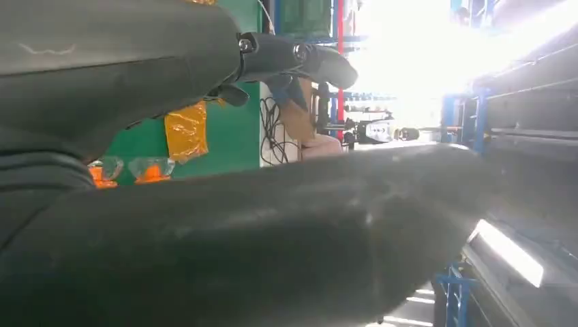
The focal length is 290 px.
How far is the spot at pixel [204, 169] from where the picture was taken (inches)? Approximately 25.4 inches.
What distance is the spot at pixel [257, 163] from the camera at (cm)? 94.9 centimeters.
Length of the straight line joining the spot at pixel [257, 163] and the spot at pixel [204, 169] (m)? 0.314 meters
